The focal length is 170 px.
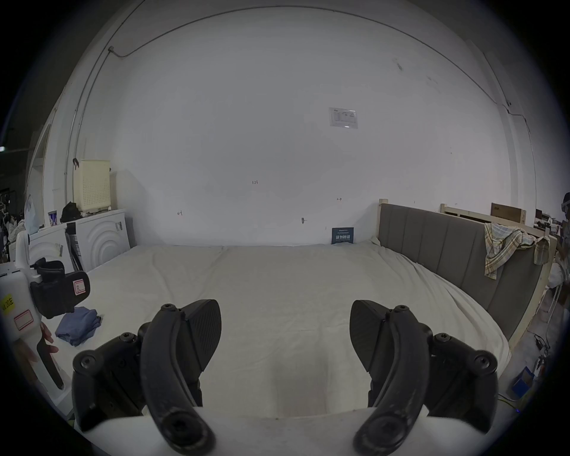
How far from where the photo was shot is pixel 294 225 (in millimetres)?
1232

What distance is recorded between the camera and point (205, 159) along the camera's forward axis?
1.12m

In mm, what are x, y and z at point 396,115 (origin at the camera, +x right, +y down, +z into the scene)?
(964, -980, 1030)

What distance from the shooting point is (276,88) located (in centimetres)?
100.1

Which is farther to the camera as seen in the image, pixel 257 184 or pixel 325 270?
pixel 257 184

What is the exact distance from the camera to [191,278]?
0.69 m

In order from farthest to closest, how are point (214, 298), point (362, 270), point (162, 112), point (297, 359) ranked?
point (162, 112) → point (362, 270) → point (214, 298) → point (297, 359)

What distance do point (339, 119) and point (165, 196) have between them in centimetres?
151.7

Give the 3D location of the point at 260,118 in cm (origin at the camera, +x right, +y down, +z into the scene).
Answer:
(-18.1, -80.5, 105.9)

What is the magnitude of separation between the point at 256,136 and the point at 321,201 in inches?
26.23

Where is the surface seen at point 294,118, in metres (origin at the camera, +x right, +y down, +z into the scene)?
(0.066, -0.805, 1.063)

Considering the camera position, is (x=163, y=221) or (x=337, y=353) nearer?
(x=337, y=353)

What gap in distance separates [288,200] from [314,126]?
58.4 cm

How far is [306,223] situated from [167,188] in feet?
3.83

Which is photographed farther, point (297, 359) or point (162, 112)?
point (162, 112)

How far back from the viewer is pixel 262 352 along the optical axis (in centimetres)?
35.2

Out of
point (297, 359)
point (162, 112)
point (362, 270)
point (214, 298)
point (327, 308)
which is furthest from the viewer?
point (162, 112)

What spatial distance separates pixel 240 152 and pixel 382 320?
1.26 meters

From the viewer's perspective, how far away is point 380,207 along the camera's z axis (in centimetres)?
111.3

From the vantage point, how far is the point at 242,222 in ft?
4.01

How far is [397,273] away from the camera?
647 mm

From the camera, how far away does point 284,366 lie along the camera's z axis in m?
0.31

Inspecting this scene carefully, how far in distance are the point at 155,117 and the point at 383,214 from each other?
2.08 meters
